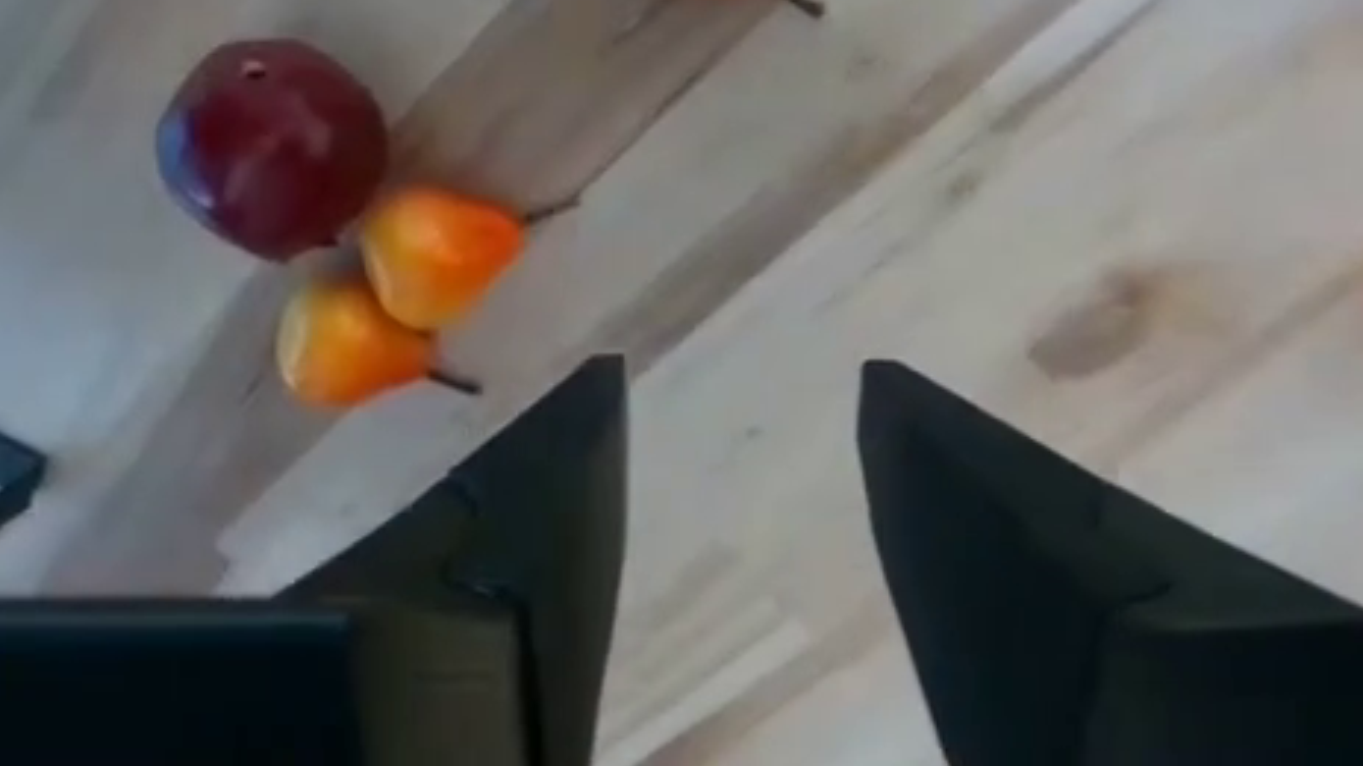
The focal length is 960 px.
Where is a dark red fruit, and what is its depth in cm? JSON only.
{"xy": [272, 128], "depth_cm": 19.8}
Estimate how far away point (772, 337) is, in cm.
23.7
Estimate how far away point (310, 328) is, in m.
0.223
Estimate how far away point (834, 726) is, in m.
0.266
